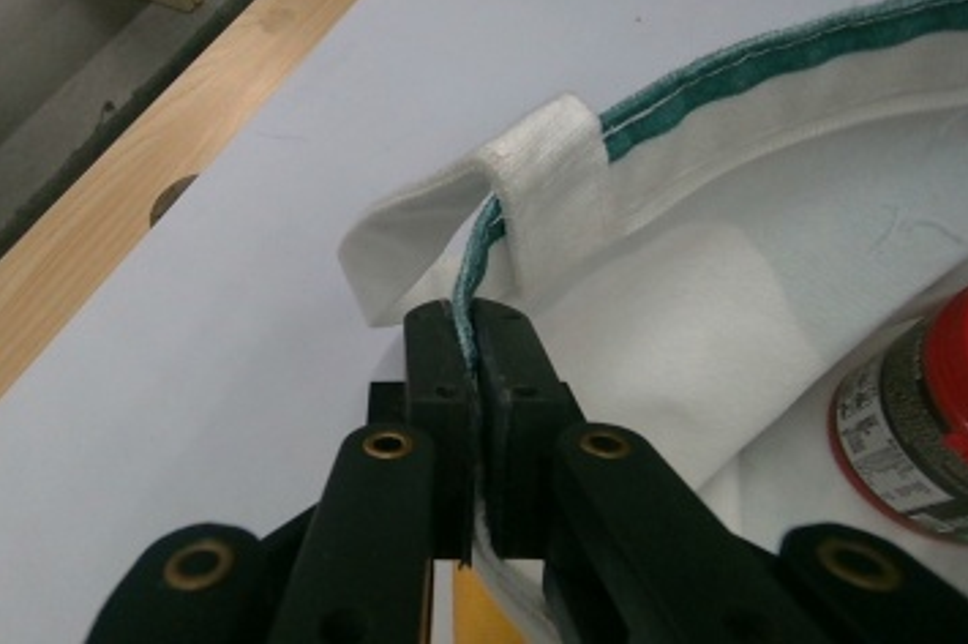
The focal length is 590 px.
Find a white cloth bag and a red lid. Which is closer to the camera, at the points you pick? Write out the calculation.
White cloth bag: pixel (740, 216), depth ≈ 16.3 cm
Red lid: pixel (947, 388), depth ≈ 14.1 cm
Comparison: 14.1 < 16.3
Closer to the camera: red lid
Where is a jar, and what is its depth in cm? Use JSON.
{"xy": [903, 405], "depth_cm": 15.6}
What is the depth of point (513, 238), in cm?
12.2
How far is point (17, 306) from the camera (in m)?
0.320
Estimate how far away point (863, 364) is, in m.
0.182
